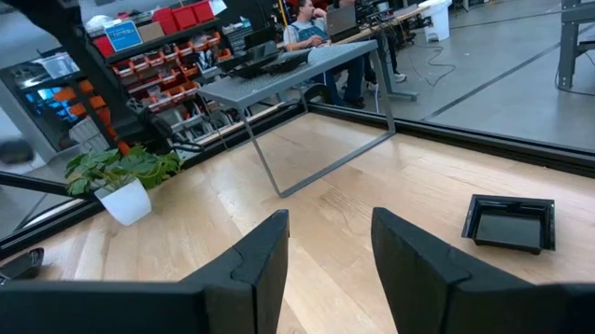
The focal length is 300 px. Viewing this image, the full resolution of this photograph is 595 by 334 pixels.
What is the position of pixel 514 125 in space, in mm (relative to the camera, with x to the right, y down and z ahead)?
(1328, -255, 1834)

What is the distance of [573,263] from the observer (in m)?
0.222

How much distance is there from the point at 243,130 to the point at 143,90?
62.58 inches

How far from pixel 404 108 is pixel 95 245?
99.47 inches

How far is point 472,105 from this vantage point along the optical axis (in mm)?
2230

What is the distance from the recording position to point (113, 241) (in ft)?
1.621

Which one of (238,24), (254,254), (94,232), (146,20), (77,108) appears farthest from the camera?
(238,24)

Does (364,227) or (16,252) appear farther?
(16,252)

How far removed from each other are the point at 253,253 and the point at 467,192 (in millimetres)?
320

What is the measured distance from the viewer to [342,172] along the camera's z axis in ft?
1.480

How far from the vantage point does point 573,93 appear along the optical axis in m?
1.935

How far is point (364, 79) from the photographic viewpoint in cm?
334.2

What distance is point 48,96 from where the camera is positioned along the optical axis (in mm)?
3662

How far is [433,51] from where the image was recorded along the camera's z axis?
12.704 ft

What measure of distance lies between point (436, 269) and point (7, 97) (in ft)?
15.998

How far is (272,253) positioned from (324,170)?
1.310 feet

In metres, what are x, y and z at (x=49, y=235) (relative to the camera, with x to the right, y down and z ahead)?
(-0.498, 0.137, 0.600)

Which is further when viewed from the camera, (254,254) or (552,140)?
(552,140)

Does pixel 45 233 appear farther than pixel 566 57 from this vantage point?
No

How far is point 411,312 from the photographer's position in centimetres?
7.5

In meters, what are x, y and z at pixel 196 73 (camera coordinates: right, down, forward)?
(-0.681, -0.635, 2.040)

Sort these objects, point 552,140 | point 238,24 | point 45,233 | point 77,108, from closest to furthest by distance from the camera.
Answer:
point 45,233 → point 552,140 → point 77,108 → point 238,24

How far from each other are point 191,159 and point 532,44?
11.845ft
